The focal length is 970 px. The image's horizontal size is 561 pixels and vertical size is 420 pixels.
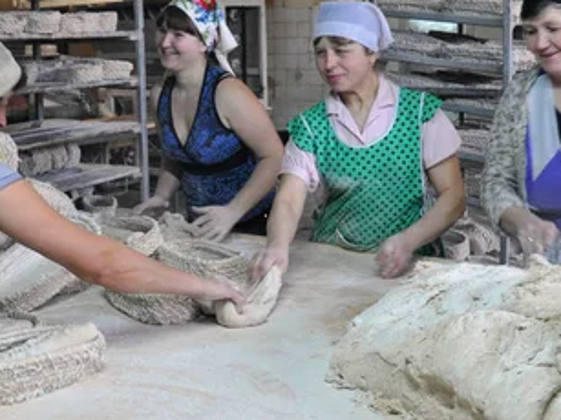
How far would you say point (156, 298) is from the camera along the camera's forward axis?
7.35 ft

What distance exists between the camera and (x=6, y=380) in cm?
179

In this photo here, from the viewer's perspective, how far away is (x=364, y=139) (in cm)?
285

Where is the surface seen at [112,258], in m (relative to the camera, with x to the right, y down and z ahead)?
(-0.33, 0.09, 1.88)

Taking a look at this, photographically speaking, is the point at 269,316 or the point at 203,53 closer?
the point at 269,316

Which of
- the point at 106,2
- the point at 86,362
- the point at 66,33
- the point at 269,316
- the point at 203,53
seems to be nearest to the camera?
the point at 86,362

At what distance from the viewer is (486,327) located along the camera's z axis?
1715mm

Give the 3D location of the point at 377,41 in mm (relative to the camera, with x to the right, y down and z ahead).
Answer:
(281, -492, 2825)

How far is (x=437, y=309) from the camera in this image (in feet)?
6.20

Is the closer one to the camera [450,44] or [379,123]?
[379,123]

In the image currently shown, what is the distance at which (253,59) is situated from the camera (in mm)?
7633

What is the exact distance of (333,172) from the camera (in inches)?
114

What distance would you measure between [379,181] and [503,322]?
47.2 inches

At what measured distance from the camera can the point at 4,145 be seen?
2.81 m

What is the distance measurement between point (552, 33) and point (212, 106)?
1.29m

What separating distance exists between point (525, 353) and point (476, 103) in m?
3.27

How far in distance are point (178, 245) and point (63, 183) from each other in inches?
88.0

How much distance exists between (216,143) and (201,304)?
3.87 ft

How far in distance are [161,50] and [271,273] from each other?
51.6 inches

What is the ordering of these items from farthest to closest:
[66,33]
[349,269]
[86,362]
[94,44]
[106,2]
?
[94,44] → [106,2] → [66,33] → [349,269] → [86,362]

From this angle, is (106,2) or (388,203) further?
(106,2)

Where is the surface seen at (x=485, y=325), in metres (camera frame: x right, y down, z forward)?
(0.36, 0.20, 1.72)

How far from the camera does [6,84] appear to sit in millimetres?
1823
